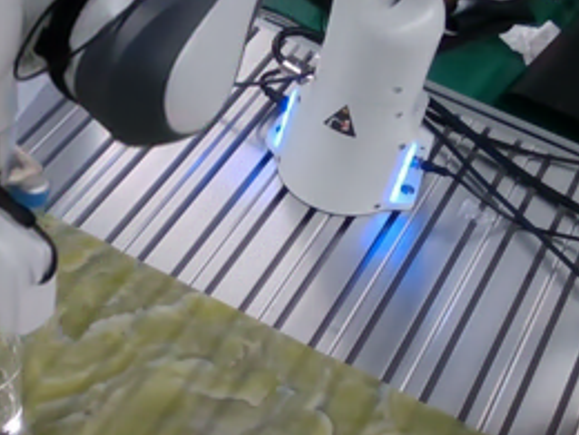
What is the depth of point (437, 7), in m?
0.968
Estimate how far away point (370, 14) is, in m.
0.949
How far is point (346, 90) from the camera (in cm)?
101.7
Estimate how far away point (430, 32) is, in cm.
96.4
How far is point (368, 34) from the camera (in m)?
0.960
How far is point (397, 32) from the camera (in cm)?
95.2
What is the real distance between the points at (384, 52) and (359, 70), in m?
0.033
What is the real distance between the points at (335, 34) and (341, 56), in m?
0.023
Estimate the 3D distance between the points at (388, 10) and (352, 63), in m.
0.064
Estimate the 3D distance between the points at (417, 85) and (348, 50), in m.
0.085
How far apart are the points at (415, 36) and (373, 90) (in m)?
0.068
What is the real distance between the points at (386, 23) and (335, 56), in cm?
7.2
